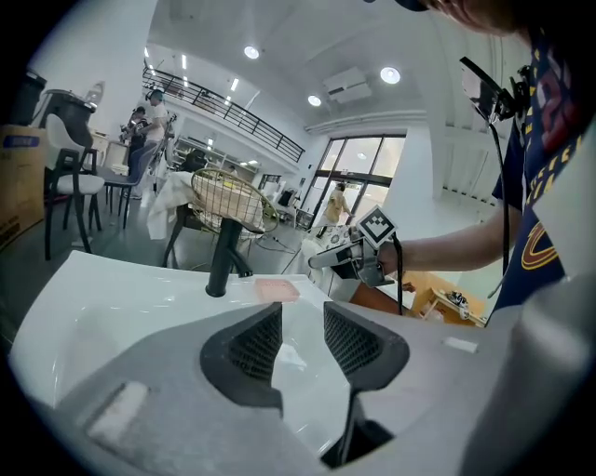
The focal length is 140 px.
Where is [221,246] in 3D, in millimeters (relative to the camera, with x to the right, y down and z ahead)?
(-147, 24, 244)

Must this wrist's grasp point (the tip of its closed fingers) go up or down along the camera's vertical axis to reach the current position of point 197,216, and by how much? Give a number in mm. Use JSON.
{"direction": "up", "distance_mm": 152}

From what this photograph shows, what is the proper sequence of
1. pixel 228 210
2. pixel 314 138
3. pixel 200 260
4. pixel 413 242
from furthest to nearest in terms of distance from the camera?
1. pixel 314 138
2. pixel 200 260
3. pixel 228 210
4. pixel 413 242

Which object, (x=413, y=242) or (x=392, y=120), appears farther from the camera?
(x=392, y=120)

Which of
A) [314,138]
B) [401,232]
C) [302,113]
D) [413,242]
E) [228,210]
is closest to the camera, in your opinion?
[413,242]

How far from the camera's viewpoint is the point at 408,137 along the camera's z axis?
2999mm

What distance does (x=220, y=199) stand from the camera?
0.79 meters

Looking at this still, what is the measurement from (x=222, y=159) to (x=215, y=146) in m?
1.14

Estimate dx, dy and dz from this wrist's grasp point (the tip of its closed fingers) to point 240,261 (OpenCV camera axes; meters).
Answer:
(-0.105, -0.007, 0.112)

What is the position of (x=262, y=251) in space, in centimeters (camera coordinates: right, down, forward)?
(-51.5, 24.2, 191.1)

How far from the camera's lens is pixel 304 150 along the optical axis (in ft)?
20.37

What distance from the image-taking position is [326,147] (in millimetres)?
5640

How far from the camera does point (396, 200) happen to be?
3.15 metres

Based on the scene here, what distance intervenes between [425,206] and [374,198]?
1.59m

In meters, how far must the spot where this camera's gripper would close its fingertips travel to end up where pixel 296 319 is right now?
0.26

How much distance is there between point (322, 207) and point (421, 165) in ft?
11.58

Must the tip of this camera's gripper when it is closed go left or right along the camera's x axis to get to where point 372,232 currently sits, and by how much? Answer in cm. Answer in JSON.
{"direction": "right", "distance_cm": 13.0}

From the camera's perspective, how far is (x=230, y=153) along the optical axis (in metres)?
5.59

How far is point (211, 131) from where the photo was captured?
3.99 meters

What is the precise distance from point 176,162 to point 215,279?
19.037 feet

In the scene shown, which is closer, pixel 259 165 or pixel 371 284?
pixel 371 284

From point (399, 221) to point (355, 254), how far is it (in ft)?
11.93

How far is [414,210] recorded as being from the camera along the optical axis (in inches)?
109.52

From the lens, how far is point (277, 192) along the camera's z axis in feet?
19.86

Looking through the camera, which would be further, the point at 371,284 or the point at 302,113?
the point at 302,113

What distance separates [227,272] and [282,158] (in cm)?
650.2

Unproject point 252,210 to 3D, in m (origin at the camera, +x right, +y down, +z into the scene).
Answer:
(-0.329, -0.168, 0.965)
